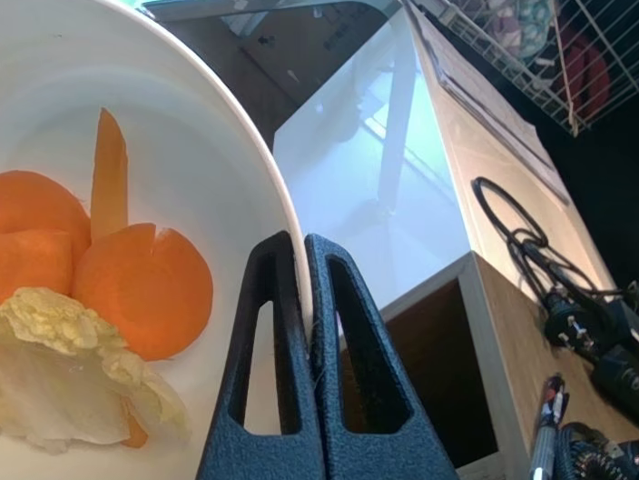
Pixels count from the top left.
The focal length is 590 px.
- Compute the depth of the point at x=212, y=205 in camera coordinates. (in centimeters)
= 14.4
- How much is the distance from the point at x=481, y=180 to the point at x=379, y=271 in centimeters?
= 13.9
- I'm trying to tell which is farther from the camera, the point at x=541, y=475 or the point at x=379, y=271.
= point at x=379, y=271
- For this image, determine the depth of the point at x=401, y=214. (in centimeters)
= 64.8
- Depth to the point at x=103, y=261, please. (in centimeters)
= 14.4
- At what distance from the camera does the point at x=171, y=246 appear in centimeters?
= 14.7
